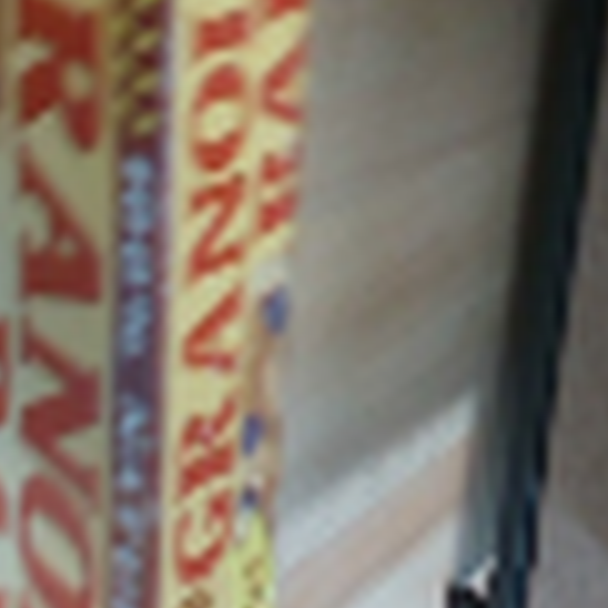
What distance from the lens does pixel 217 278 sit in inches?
8.79

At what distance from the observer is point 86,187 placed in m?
0.220

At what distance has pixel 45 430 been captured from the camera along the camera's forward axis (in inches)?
9.40

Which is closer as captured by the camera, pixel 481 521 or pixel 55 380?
pixel 55 380

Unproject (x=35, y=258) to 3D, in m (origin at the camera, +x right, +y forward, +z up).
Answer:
(-0.050, 0.231, 0.006)

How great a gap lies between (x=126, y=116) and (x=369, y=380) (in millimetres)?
273

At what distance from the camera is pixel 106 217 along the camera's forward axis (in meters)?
0.218

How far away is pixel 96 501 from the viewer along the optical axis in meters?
0.234

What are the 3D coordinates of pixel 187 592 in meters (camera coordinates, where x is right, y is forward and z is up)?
(-0.022, 0.237, -0.041)

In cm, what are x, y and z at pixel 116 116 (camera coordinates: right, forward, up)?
(-3.2, 21.2, 2.4)

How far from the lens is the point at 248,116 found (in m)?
0.220

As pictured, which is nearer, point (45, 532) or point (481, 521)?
point (45, 532)

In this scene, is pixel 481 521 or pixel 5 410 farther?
pixel 481 521

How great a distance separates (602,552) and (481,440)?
0.062m

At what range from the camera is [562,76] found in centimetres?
51.2

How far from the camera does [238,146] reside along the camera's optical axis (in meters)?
0.219

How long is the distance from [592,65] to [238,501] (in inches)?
12.05

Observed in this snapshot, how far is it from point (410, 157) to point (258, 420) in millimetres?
232

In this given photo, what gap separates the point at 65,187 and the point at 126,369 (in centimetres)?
2.7

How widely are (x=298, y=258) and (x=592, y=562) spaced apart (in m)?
0.199

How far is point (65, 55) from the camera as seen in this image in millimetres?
215
